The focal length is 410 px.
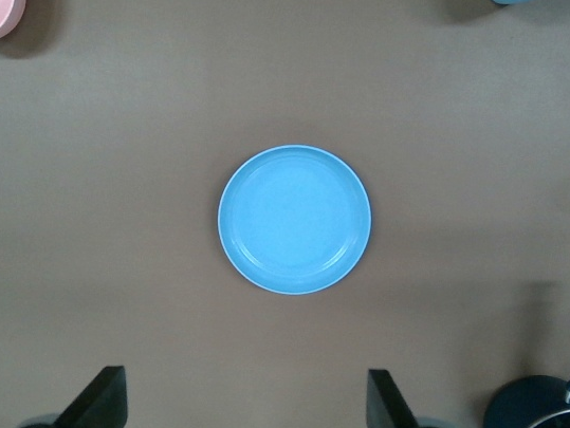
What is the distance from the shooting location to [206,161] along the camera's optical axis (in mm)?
541

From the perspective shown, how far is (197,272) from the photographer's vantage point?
56.7cm

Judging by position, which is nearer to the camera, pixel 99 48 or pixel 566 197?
pixel 99 48

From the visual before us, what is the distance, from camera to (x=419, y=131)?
0.536 m

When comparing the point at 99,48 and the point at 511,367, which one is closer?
the point at 99,48

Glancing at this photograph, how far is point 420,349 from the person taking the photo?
59.0 centimetres

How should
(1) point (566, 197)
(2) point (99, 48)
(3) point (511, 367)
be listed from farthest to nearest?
1. (3) point (511, 367)
2. (1) point (566, 197)
3. (2) point (99, 48)

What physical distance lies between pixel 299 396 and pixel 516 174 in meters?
0.437

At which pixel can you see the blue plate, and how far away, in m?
[293,221], 0.549 m

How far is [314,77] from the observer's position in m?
0.523

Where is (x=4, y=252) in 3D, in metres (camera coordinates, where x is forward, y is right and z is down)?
(0.561, -0.393, 0.053)

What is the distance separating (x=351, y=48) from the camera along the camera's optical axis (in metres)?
0.517

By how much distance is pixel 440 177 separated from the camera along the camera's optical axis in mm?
546

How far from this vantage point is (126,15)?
50.8 cm

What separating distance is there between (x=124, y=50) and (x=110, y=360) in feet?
1.425

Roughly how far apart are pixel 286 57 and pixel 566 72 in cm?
35.4

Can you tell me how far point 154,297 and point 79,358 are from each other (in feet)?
0.506

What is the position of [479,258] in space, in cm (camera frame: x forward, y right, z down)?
(56.6, 26.9, 6.2)
